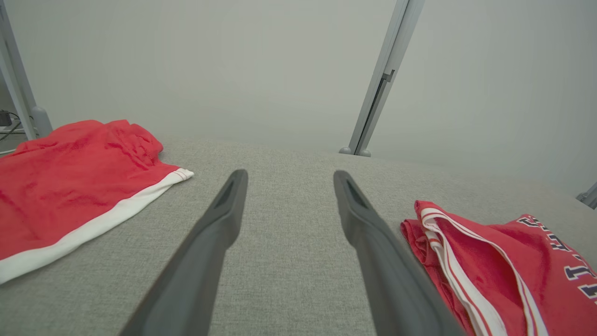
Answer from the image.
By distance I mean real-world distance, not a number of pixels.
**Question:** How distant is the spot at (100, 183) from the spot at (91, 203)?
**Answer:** About 2.6 cm.

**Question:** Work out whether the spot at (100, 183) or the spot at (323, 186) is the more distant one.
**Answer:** The spot at (323, 186).

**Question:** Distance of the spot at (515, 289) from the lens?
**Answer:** About 20.2 cm.

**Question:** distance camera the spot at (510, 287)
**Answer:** About 20.6 cm.

